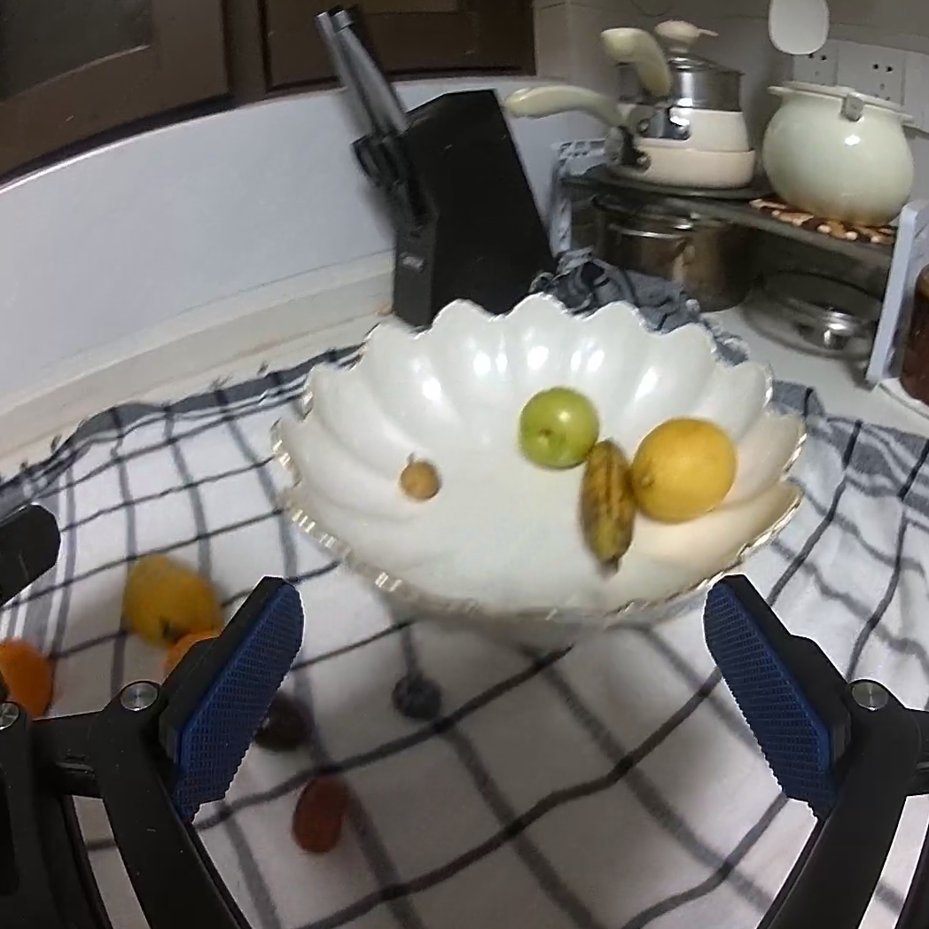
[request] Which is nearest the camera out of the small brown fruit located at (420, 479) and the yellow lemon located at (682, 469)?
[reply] yellow lemon
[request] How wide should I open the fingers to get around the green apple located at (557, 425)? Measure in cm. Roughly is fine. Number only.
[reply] 5
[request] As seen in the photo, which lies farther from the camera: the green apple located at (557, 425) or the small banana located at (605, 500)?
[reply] green apple
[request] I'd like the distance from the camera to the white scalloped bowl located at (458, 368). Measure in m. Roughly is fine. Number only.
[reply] 0.39
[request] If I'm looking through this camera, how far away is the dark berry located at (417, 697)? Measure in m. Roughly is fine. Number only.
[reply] 0.21
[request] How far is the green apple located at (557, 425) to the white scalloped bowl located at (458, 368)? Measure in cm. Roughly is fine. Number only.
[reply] 11
